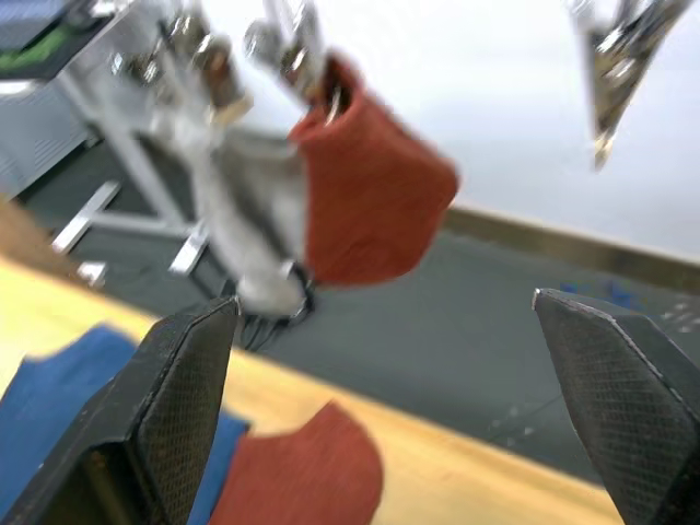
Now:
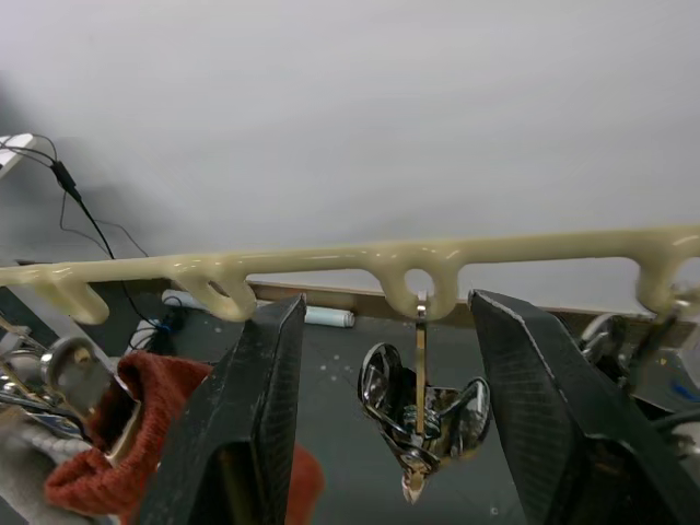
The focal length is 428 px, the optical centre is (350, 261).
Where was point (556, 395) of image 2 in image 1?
on the gripper
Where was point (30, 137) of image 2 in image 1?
out of view
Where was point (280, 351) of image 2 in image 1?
on the gripper
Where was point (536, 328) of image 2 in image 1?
on the gripper
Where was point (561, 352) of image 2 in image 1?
on the gripper
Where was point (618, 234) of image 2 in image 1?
out of view
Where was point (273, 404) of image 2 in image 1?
on the gripper
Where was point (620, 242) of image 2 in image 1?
out of view
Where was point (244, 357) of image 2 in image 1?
on the gripper
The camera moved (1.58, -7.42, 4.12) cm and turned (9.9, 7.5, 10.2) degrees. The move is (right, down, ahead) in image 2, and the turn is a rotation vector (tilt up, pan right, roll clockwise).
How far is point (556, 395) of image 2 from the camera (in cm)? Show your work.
Match in image 1: it moves with the camera, so can't triangulate
Estimated depth ≈ 6.4 cm
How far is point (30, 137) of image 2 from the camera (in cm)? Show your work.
Match in image 1: out of view, so can't triangulate
Estimated depth ≈ 83.4 cm
